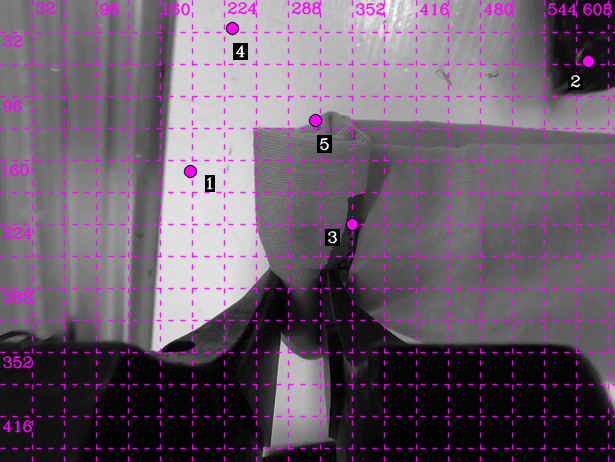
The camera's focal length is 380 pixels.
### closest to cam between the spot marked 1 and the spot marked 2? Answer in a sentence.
Between the spot marked 1 and the spot marked 2, the one closer to the camera is the spot marked 2.

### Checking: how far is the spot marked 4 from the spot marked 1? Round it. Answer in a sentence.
The distance of the spot marked 4 from the spot marked 1 is about 6 cm.

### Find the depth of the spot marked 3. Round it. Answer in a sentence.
The picture puts the spot marked 3 at a depth of 13 cm.

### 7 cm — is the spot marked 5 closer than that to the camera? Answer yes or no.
no

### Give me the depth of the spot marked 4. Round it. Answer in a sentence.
The picture puts the spot marked 4 at a depth of 15 cm.

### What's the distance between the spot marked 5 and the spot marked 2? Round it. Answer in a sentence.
As the crow flies, the spot marked 5 to the spot marked 2 is 8 cm.

